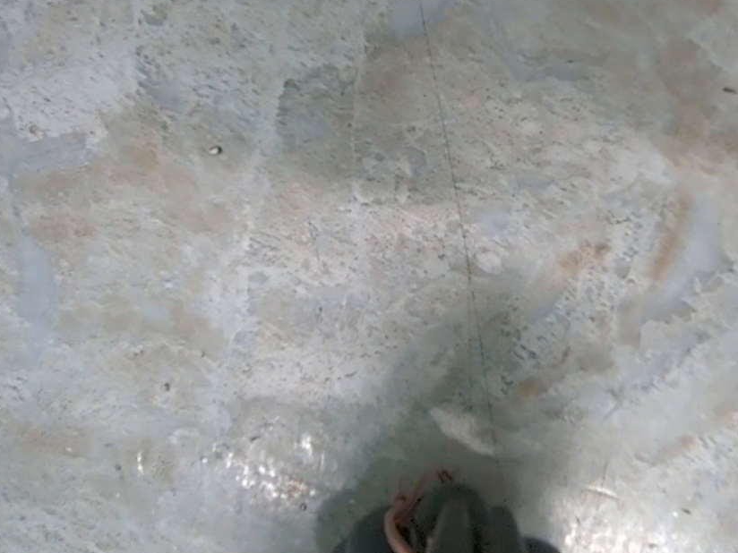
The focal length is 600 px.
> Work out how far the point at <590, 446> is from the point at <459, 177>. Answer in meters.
Best guess: 0.07 meters.
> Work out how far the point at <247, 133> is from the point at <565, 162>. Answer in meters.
Best guess: 0.08 meters.
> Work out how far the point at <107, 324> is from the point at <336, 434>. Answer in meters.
Best guess: 0.06 meters.
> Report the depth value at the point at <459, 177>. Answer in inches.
6 inches or so.
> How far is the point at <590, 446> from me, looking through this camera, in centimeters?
Maybe 16 centimeters.
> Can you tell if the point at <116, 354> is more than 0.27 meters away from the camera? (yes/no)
no
